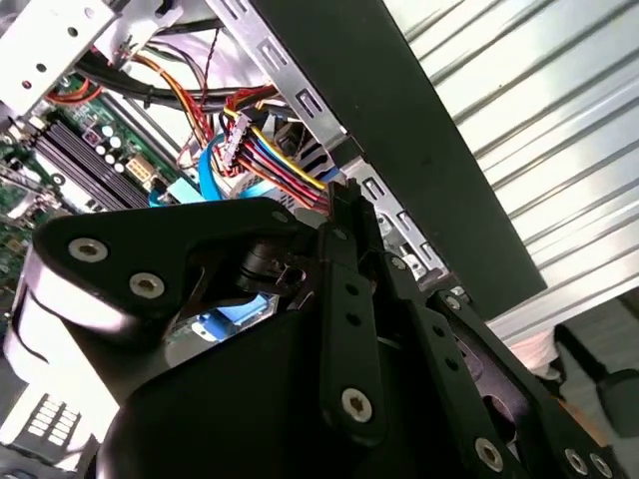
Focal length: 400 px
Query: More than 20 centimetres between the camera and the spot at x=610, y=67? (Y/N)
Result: Y.
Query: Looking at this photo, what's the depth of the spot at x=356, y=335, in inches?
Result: Somewhere near 3.1 inches.
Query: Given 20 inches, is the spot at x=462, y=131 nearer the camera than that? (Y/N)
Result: Y.
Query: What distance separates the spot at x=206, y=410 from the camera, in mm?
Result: Estimated at 61 millimetres.
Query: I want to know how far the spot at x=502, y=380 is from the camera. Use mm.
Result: Maybe 103 millimetres.
